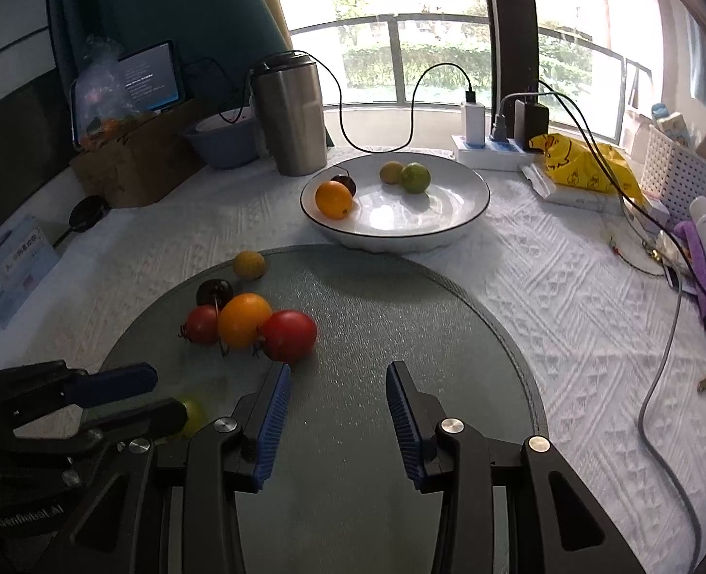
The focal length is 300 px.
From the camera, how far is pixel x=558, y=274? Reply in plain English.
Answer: Its depth is about 19.6 centimetres.
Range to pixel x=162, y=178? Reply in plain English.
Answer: 39.2 centimetres or so.
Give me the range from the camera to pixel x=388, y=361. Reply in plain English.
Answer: It's roughly 16.6 centimetres from the lens.
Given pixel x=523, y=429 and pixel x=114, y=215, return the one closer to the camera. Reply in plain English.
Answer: Closer: pixel x=523, y=429
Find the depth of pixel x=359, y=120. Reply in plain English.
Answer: The depth is 173.2 centimetres.
